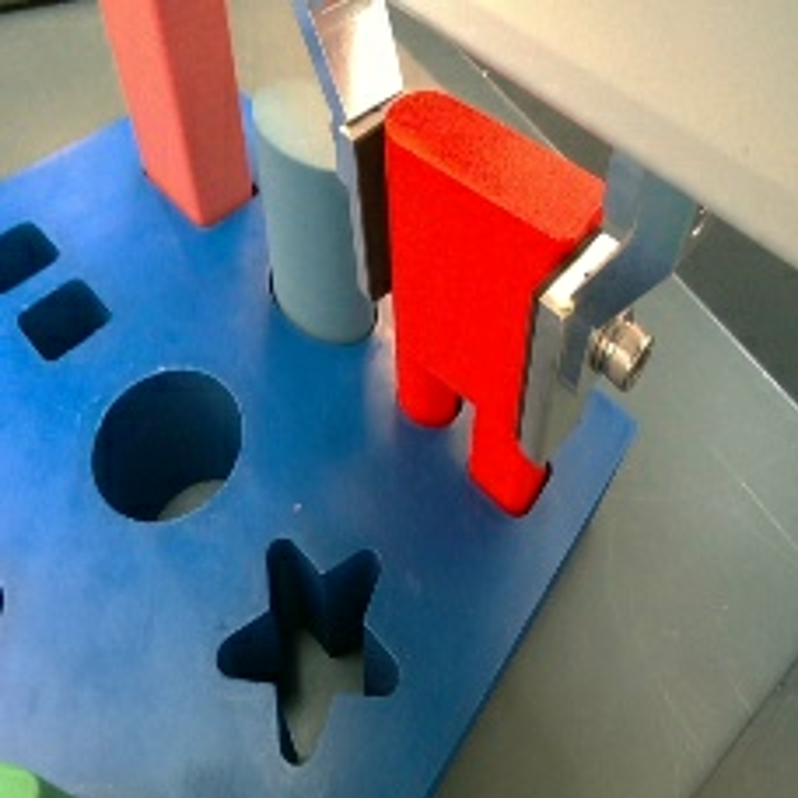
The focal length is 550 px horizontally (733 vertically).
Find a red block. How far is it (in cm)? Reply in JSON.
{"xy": [176, 61], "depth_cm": 17.2}
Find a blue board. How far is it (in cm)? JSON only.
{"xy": [148, 355], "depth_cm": 17.8}
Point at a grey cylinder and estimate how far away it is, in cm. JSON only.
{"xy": [302, 197], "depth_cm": 15.7}
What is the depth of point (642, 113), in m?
0.07
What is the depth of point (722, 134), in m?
0.07
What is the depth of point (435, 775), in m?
0.13
